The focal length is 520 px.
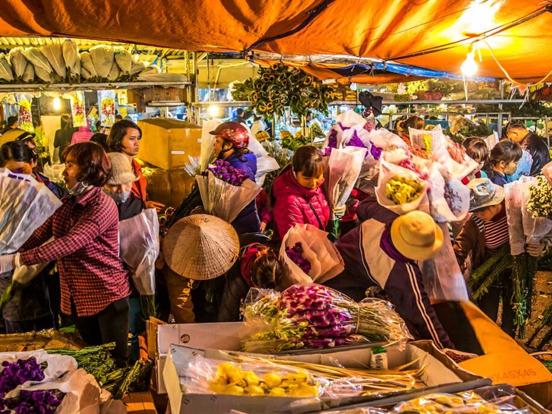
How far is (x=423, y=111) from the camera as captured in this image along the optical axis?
902cm

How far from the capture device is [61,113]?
8786 mm

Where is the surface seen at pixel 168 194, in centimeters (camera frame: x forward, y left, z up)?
(459, 95, 11)

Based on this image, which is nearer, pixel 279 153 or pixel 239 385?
pixel 239 385

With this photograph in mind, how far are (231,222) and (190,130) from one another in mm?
1511

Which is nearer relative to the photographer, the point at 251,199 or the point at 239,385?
the point at 239,385

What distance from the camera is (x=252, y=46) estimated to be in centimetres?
354

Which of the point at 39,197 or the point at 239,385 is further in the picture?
the point at 39,197

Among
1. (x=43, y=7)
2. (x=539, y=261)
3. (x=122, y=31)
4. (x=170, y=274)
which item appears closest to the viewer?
(x=43, y=7)

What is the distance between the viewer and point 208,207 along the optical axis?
3.48 m

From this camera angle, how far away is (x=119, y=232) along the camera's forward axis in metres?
2.99

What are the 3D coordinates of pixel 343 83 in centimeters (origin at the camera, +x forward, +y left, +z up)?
(672, -87, 158)

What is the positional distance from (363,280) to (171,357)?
4.30ft

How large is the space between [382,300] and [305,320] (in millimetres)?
424

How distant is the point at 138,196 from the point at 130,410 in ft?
5.82

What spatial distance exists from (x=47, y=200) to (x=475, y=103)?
7.45 m

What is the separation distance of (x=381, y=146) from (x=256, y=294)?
1335mm

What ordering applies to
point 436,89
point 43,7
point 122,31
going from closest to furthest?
point 43,7
point 122,31
point 436,89

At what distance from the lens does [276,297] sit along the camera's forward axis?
2.19 meters

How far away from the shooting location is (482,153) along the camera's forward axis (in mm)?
4557

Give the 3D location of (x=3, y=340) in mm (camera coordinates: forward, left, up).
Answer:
(2613, 1380, -679)

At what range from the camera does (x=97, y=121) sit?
28.7ft

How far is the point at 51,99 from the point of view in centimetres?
892
